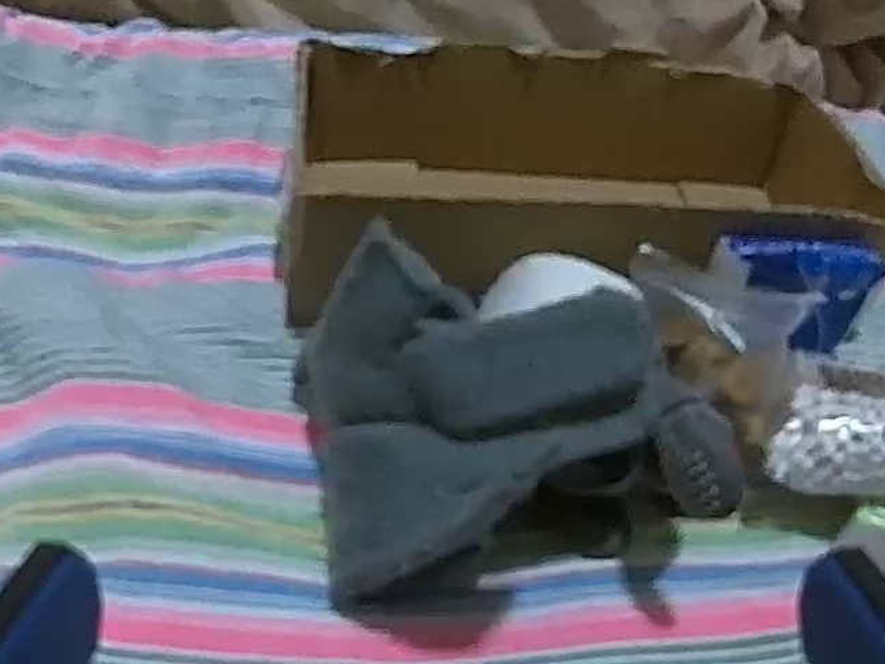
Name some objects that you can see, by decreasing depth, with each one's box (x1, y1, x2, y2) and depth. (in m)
1. clear plastic bag: [629, 247, 806, 455], 0.294 m
2. gray cloth: [298, 222, 688, 605], 0.233 m

